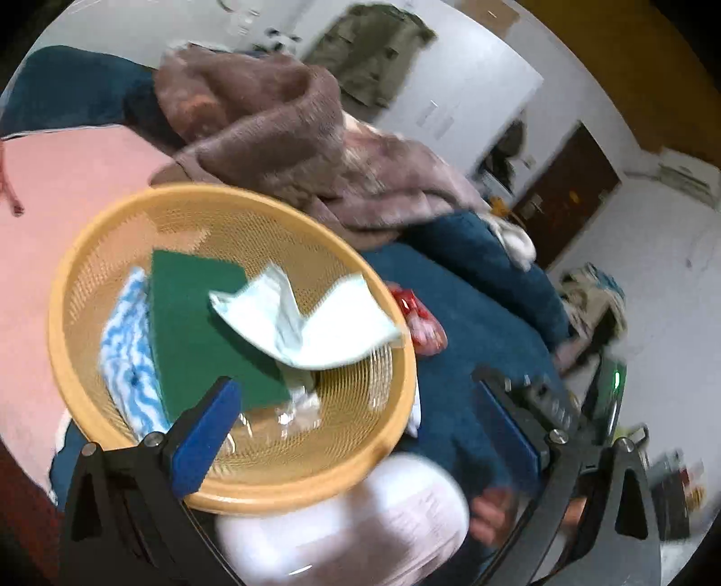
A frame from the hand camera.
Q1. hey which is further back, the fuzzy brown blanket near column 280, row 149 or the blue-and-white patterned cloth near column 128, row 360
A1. the fuzzy brown blanket

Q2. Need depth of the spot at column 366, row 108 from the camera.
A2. 56.6 inches

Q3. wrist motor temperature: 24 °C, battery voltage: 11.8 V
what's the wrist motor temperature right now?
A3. 24 °C

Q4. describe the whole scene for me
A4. a gripper is reaching toward a round mesh basket holding a few items, in a cluttered room. behind it are a couch-like seat with a fuzzy blanket heaped on it and a jacket hanging by white cabinets. a dark door and a pale wall are off to the right.

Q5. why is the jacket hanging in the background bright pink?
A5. it isn't pink, the hanging jacket is olive green.

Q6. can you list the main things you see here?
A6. basket, blanket, white cylinder, hanging jacket, couch, door, gripper

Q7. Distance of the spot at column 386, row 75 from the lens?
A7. 47.1 inches

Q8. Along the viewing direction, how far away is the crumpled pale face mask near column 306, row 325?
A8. 8.1 inches

